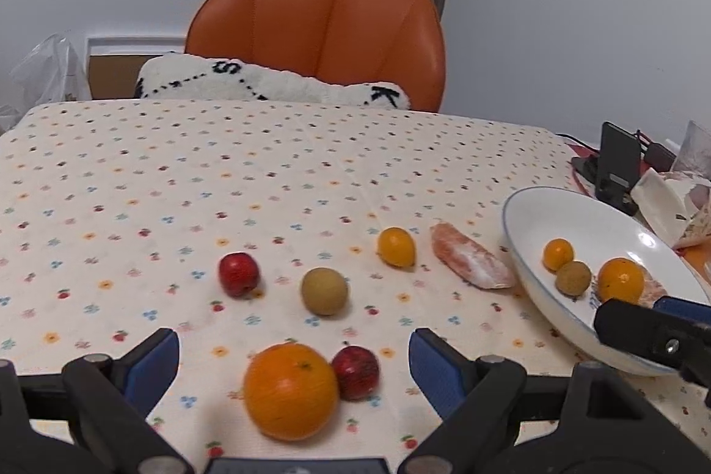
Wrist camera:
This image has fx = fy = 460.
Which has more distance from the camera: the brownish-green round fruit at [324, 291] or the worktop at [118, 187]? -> worktop
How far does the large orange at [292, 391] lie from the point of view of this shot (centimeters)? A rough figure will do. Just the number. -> 17
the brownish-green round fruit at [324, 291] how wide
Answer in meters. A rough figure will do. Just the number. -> 0.03
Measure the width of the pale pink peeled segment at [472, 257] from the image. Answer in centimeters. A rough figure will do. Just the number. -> 3
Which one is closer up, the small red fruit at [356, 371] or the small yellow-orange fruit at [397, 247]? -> small red fruit
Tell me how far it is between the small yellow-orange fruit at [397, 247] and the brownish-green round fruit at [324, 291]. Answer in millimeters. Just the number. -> 73
